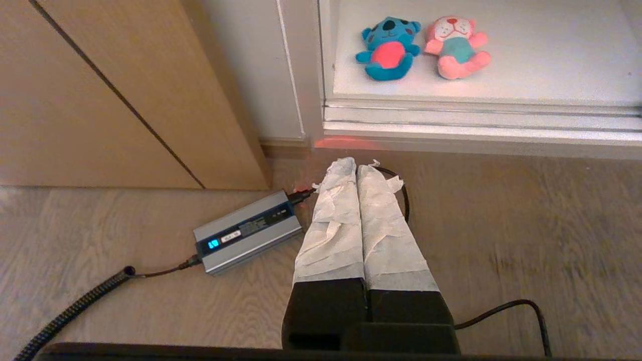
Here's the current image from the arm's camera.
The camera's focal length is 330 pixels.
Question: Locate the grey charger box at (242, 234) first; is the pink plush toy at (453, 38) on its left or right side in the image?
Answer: right

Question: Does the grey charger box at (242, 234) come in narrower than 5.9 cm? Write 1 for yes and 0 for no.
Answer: 0

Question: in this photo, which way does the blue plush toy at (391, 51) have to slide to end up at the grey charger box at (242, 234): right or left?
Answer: left

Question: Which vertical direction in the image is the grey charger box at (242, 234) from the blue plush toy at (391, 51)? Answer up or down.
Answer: down

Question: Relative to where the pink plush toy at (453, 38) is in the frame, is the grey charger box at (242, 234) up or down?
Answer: down

